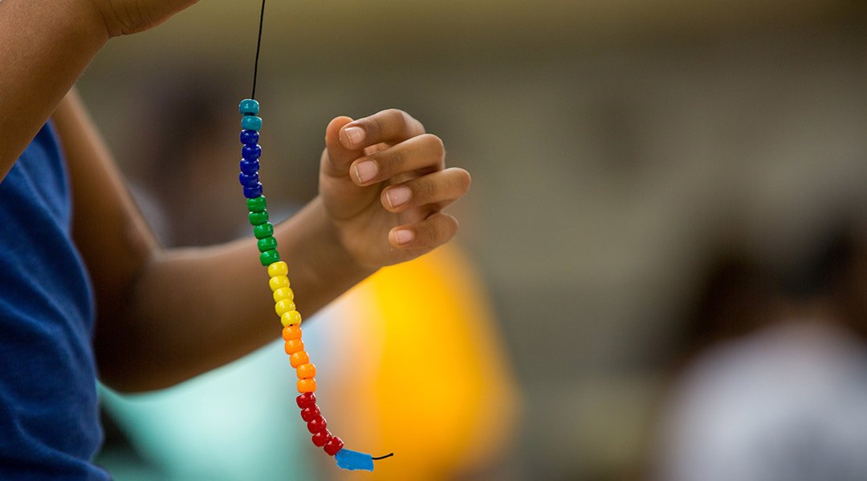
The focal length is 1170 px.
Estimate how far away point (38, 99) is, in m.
0.41
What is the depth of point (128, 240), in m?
0.61
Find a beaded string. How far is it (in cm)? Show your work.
Pixel: (285, 295)
Edge pixels: (241, 100), (339, 466)
Size in the image = sqrt((339 - 241)^2 + (466 - 100)^2) = 379 px
Physical size ≈ 17.0 cm
Distance from the camera = focal length * physical size / size in the image = 1170 * 17.0 / 379 = 52.5 cm
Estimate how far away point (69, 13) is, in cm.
41.6
